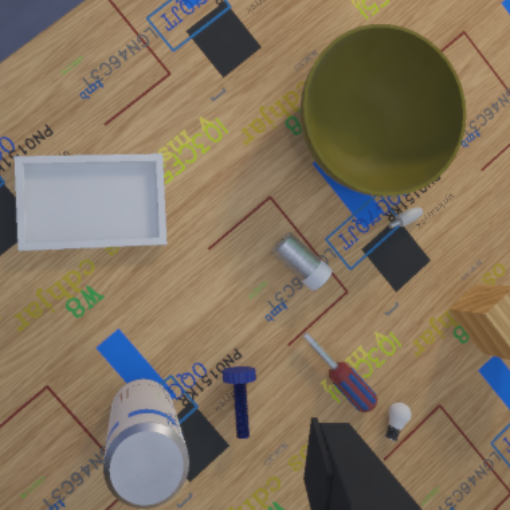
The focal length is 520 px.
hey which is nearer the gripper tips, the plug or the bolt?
The bolt
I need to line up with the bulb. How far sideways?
18.7 cm to the right
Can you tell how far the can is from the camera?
32.1 cm
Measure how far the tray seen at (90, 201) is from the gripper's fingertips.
36.4 cm
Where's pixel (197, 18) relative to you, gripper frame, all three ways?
1.0 cm to the right / 8.7 cm up / 43.3 cm forward
